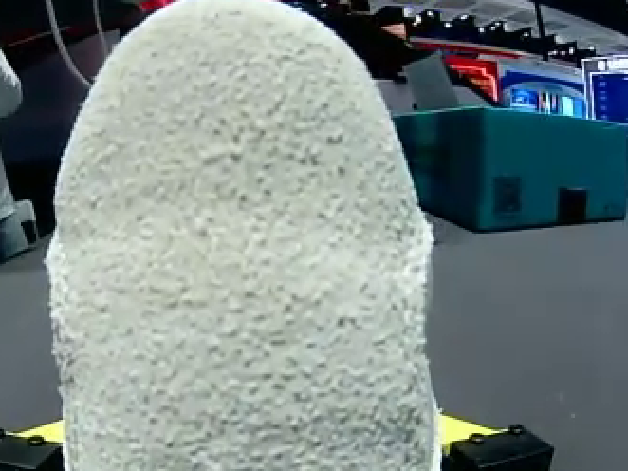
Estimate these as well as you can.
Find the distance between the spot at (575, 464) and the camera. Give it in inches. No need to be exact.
4 in.
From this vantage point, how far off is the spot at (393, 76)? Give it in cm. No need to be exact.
265 cm.
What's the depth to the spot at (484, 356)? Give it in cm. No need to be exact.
19 cm.
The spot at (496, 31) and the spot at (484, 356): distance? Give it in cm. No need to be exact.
721 cm.
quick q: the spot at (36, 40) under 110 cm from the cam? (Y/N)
N.
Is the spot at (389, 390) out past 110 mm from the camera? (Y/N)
N.
